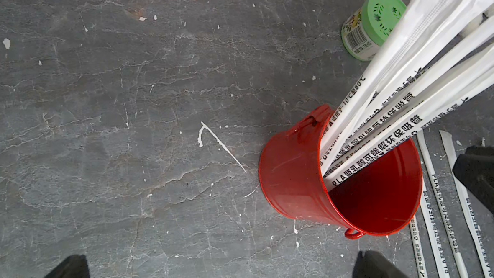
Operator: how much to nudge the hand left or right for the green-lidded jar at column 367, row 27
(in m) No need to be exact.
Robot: right by 0.17
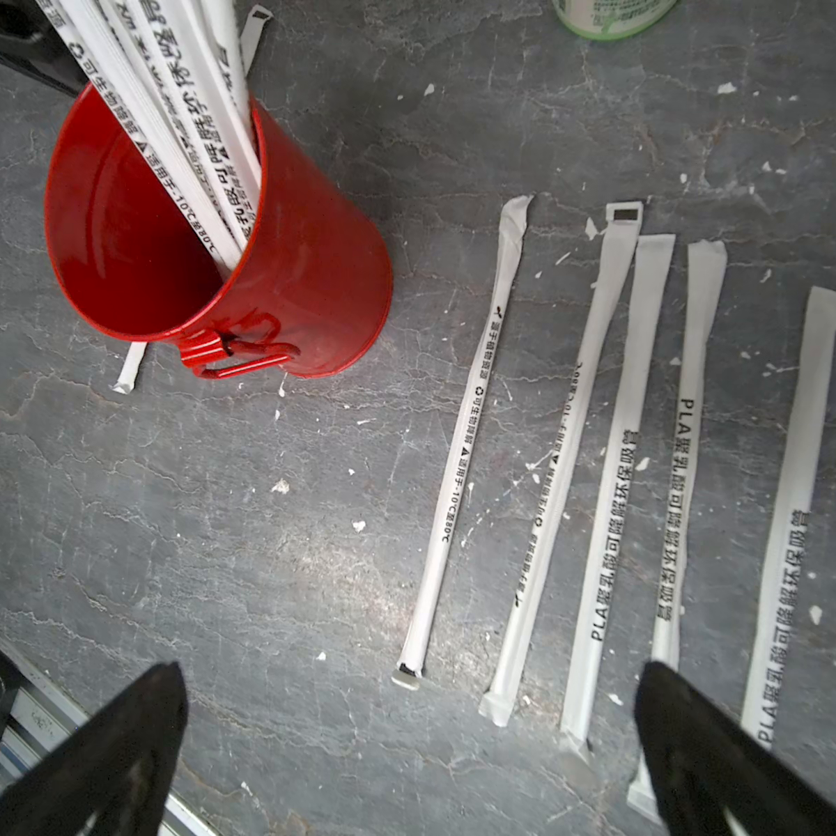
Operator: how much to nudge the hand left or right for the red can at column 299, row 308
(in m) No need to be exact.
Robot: left by 0.05
